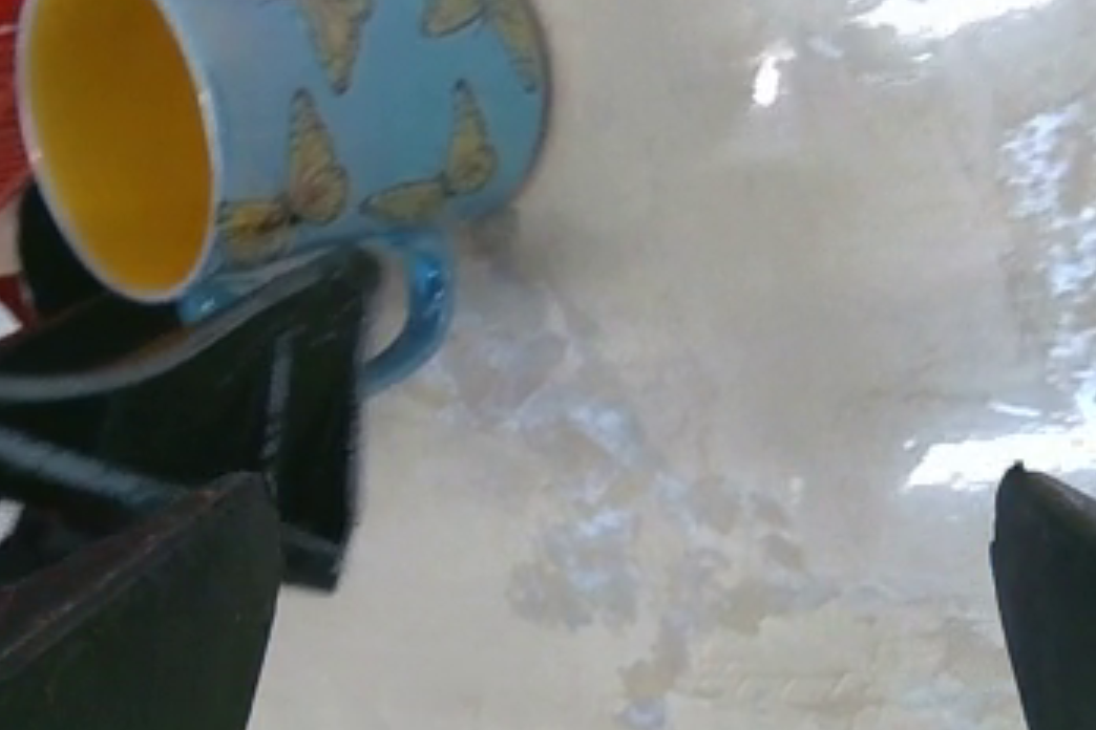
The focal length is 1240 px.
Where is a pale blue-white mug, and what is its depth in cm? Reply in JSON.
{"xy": [244, 105], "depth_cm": 27.4}
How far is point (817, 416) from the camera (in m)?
0.336
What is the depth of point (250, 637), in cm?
13.9
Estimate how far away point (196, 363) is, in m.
0.259
